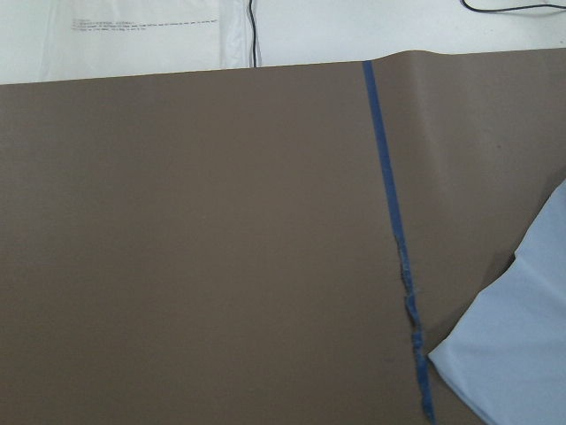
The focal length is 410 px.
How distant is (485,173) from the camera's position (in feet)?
1.35

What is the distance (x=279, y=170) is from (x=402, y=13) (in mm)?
356

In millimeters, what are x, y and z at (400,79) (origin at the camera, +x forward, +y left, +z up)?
(446, -126, 147)

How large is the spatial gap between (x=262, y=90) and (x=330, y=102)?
0.241 ft

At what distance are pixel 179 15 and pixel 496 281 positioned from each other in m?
0.53

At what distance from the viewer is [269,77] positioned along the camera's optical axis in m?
0.45

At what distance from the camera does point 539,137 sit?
428 mm

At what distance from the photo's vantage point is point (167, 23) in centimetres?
58.5

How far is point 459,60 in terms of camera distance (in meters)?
0.46

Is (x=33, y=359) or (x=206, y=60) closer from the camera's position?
(x=33, y=359)

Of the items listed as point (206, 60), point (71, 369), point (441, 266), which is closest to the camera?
point (71, 369)

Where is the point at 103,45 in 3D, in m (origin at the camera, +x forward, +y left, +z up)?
(0.572, 0.251, 0.236)

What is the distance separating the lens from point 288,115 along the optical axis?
0.43 metres

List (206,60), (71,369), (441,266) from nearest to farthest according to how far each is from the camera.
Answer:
(71,369) < (441,266) < (206,60)

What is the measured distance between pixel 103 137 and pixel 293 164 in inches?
7.63

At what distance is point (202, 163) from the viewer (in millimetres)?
410

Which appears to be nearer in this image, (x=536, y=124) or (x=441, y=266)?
(x=441, y=266)

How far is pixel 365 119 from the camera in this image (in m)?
0.43

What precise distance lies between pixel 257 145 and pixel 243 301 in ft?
0.51

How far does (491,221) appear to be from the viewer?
15.62 inches

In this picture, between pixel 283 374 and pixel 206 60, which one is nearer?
pixel 283 374

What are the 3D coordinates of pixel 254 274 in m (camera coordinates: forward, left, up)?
(0.375, 0.027, -0.055)

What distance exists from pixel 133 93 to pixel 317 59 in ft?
0.84
